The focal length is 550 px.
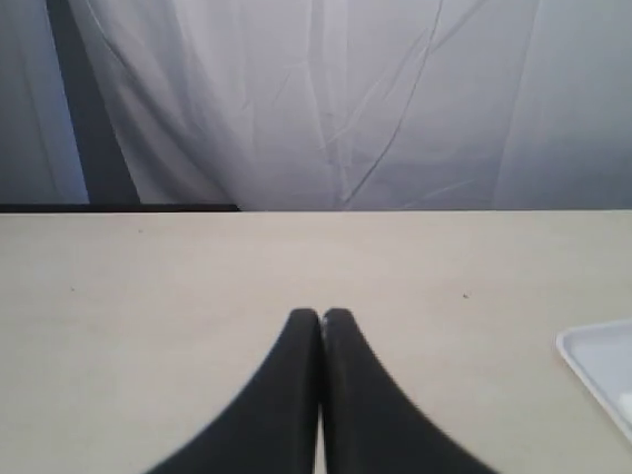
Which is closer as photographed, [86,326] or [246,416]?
[246,416]

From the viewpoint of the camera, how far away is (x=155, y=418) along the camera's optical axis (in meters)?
0.484

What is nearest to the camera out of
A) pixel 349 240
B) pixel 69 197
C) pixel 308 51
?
pixel 349 240

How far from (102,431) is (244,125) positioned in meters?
0.512

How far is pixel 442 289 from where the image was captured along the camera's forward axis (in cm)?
63.5

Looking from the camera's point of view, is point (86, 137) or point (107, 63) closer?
point (107, 63)

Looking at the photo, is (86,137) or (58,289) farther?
(86,137)

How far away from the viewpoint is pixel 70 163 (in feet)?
3.476

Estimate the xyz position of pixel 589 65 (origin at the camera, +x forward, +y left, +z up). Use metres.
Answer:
(0.799, -0.402, 0.254)

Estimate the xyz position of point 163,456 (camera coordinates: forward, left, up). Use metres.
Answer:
(0.456, 0.123, -0.175)

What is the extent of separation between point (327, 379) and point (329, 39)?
0.744m

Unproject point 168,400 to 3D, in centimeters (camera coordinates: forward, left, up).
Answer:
(50.0, 13.1, -14.4)

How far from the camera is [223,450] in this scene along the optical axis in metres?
0.068

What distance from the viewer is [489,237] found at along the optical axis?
726mm

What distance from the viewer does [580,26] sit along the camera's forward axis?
767mm

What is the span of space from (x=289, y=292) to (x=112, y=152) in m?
0.579

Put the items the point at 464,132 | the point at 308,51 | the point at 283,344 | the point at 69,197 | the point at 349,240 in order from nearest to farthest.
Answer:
the point at 283,344
the point at 349,240
the point at 308,51
the point at 464,132
the point at 69,197

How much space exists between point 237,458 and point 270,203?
0.878 metres

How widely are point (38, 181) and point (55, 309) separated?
0.590 m

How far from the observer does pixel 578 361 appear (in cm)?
54.9

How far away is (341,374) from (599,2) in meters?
0.839

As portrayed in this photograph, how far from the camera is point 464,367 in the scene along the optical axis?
0.539 m

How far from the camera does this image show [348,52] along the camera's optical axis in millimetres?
783
